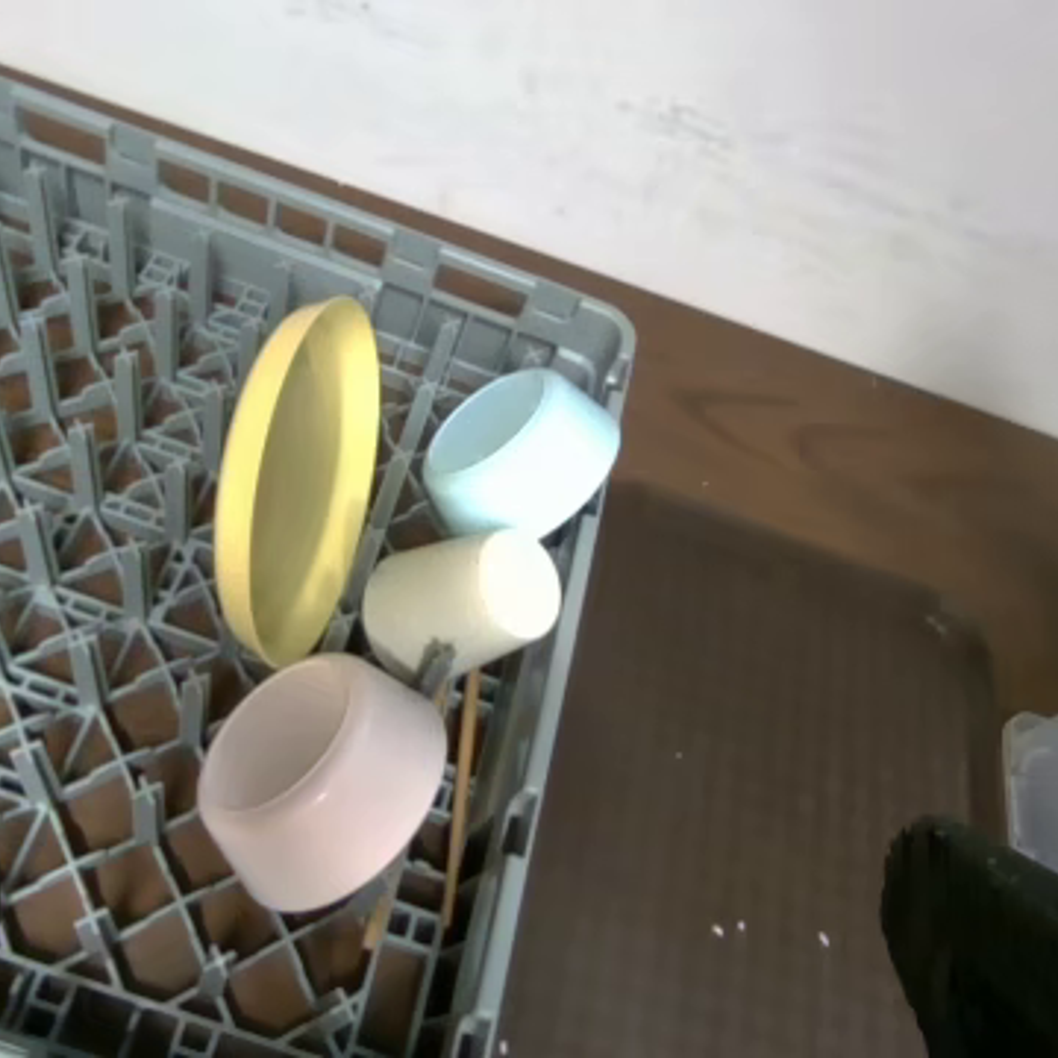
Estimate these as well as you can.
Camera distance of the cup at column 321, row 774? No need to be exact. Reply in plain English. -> From the lens, the cup at column 321, row 774 is about 16 in away.
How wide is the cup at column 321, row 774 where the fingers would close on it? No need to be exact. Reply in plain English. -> Edge to edge, the cup at column 321, row 774 spans 4 in.
